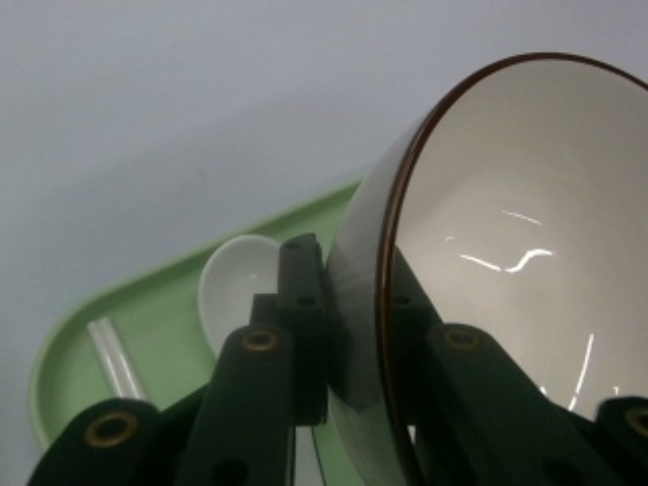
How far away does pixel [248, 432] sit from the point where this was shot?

2.1 inches

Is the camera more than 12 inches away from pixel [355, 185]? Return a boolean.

false

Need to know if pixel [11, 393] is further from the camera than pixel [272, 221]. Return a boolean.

false

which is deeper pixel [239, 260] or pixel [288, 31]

pixel [288, 31]

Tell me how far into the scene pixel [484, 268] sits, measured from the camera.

5.9 inches

